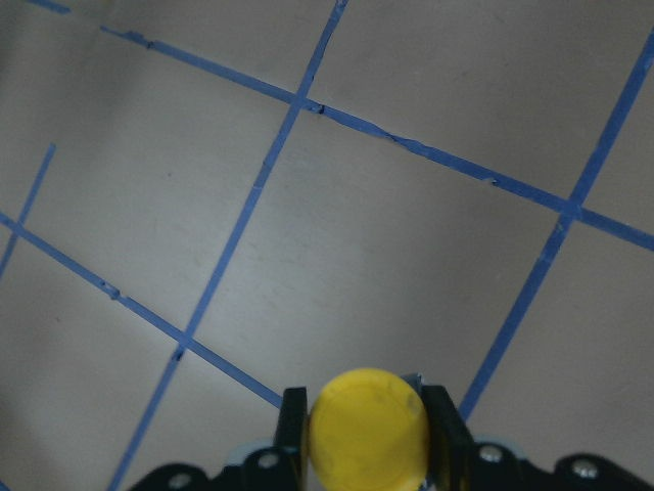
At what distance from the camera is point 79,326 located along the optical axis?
482 millimetres

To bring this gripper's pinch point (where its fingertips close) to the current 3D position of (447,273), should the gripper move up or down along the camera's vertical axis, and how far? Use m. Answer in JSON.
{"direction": "up", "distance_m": 0.036}

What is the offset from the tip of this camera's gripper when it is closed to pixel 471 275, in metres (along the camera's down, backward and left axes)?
(-0.035, -0.201, -0.096)

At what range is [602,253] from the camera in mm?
333

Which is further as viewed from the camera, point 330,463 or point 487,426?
point 487,426

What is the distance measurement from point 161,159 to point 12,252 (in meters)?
0.214

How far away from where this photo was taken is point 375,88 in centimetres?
39.6

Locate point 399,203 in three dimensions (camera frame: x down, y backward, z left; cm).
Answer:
(-3.4, -38.3, -5.6)

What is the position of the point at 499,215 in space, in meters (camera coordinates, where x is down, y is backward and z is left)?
(-0.023, -0.357, -0.128)

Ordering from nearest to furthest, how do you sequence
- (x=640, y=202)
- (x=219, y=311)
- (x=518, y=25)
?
(x=640, y=202) → (x=518, y=25) → (x=219, y=311)

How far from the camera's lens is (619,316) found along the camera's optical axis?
0.327 meters

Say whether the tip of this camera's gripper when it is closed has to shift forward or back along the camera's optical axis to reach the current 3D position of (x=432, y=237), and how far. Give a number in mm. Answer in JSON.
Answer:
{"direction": "forward", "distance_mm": 212}

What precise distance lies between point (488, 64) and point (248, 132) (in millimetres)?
210

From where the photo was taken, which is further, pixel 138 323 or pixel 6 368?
pixel 6 368

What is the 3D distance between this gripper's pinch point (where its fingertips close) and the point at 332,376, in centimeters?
23.7

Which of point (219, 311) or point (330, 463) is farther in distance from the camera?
point (219, 311)

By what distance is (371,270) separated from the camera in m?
0.387

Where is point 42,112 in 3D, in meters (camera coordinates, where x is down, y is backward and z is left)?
(-0.146, -0.519, 0.314)

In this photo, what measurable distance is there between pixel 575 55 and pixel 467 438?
1.075 ft

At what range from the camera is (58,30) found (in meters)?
0.519

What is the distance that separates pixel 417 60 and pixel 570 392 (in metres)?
0.276

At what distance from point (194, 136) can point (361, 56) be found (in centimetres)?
17.2

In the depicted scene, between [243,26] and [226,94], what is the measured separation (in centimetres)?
6.5

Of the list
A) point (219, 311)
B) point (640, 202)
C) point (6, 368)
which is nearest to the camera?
point (640, 202)

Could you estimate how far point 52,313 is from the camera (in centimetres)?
49.5

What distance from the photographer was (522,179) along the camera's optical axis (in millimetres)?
353

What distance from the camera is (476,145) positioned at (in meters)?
0.366
